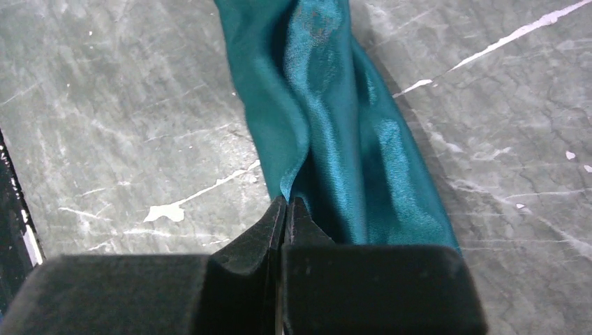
Question: How far is the spot at column 560, row 262 from me, looking through this camera, in metres?
Answer: It's about 0.158 m away.

Question: How far back from the lens is the spot at column 496, row 266, in metres?
Answer: 0.166 m or so.

Question: Along the viewing direction, how far away is the spot at column 276, row 250, in metres?
Answer: Around 0.082 m.

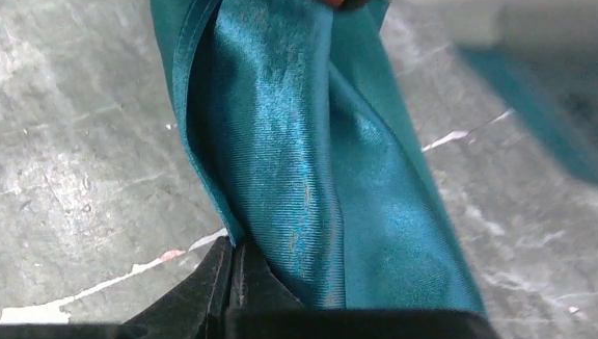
Question: How far is the spot at column 173, row 308 from me, looking through this camera, in metres?
Answer: It's about 0.085 m away.

Question: How far back from the lens is the spot at column 430, row 77, in metres?
Answer: 0.193 m or so.

Question: Along the viewing direction, how far away is the spot at column 91, row 11, in metres?
Answer: Around 0.184 m.

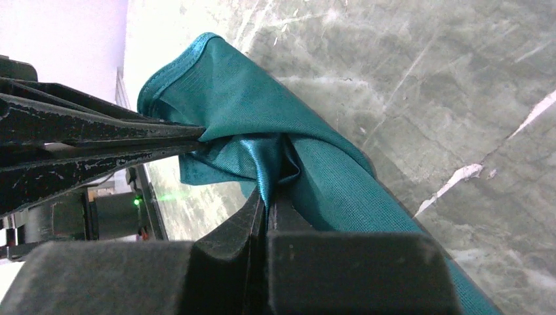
Question: How far is the spot at column 98, row 109 from me, looking through this camera, in metres?
Answer: It's about 0.140 m away.

Question: How far back from the lens is the spot at column 520, row 281, in metres?
Answer: 0.076 m or so.

Question: Along the viewing direction, how far away is the spot at column 482, row 213, in metres?
Answer: Around 0.082 m.

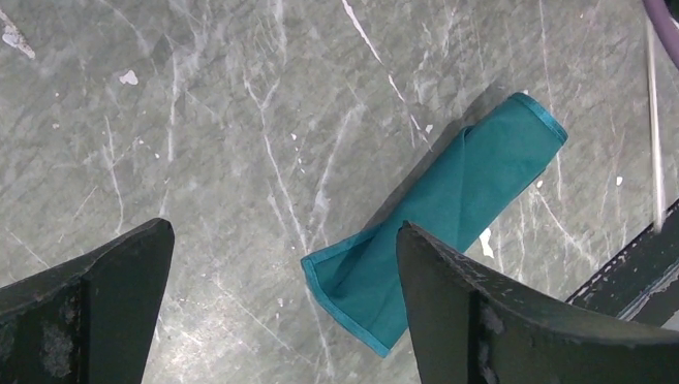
Question: How far is the spot at column 252, row 235 from me, looking through this camera, in metres?
Answer: It's about 0.374 m away.

Question: How far back from the lens is the spot at column 47, row 376, in metres?
Answer: 0.074 m or so.

Question: Along the viewing direction, how far away is the spot at column 415, row 289, in metres?
Answer: Around 0.128 m.

